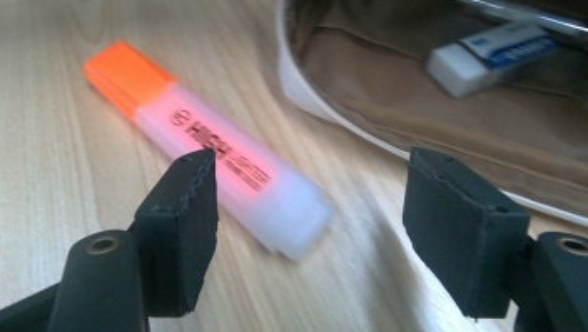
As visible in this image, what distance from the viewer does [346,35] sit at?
167 millimetres

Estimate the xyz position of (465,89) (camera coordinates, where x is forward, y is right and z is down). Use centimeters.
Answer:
(14.7, 6.8, -3.1)

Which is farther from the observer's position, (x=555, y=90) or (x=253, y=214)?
(x=555, y=90)

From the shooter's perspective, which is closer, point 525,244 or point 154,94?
point 525,244

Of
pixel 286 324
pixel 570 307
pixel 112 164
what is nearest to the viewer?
pixel 570 307

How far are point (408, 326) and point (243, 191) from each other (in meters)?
0.065

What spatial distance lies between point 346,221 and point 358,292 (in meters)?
0.023

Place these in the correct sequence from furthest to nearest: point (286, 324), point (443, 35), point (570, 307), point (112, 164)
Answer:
1. point (443, 35)
2. point (112, 164)
3. point (286, 324)
4. point (570, 307)

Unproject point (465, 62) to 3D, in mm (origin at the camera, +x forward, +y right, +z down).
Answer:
(147, 69, -42)

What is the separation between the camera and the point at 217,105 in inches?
6.02

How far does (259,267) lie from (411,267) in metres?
0.048

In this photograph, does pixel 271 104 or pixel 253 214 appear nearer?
pixel 253 214

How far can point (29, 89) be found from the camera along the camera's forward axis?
163 millimetres

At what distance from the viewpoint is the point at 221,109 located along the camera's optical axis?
0.152m

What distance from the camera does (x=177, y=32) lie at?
0.178m

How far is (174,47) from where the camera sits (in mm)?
172

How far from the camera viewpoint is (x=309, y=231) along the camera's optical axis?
11.8cm

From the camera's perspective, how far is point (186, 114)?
0.138 metres

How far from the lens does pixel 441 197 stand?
82 millimetres

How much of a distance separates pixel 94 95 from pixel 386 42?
13.5 centimetres

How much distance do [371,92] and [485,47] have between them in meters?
0.051

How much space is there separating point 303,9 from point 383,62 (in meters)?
0.043

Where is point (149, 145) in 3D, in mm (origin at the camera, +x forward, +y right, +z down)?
(144, -58, -8)
